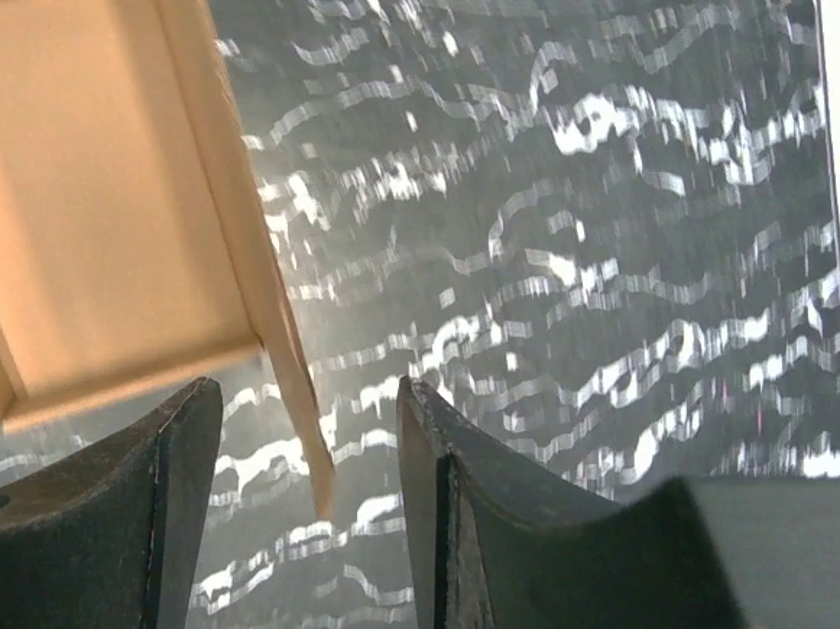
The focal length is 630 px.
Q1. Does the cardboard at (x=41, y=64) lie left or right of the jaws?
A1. left

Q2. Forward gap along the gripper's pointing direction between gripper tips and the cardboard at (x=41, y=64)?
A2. 20.7 centimetres

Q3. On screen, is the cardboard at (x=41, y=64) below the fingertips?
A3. no

